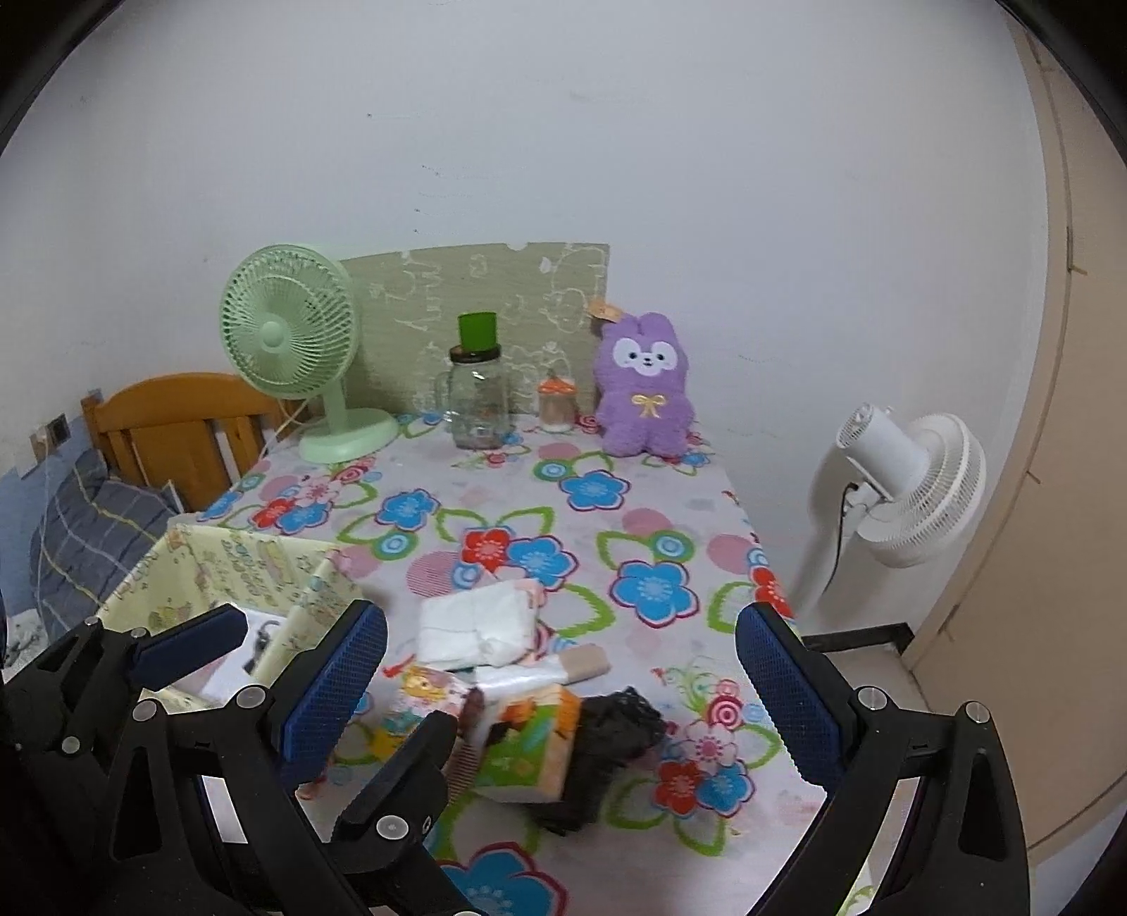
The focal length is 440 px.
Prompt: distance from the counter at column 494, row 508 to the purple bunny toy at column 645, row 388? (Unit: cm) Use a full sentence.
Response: As the crow flies, the counter at column 494, row 508 to the purple bunny toy at column 645, row 388 is 25.6 centimetres.

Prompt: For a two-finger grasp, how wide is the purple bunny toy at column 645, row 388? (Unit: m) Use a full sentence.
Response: From the image, the width of the purple bunny toy at column 645, row 388 is estimated at 0.122 metres.

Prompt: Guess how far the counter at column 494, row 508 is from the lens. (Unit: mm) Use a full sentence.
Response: The counter at column 494, row 508 appears at a camera distance of 480 millimetres.

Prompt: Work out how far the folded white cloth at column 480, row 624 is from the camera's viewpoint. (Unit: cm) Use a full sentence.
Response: The estimated depth of the folded white cloth at column 480, row 624 from the camera is 29.3 centimetres.

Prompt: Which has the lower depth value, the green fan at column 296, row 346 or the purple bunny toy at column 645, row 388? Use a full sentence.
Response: Out of the green fan at column 296, row 346 and the purple bunny toy at column 645, row 388, closest to the camera is the green fan.

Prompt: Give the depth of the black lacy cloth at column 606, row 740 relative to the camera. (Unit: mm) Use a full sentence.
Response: From the lens, the black lacy cloth at column 606, row 740 is about 217 millimetres away.

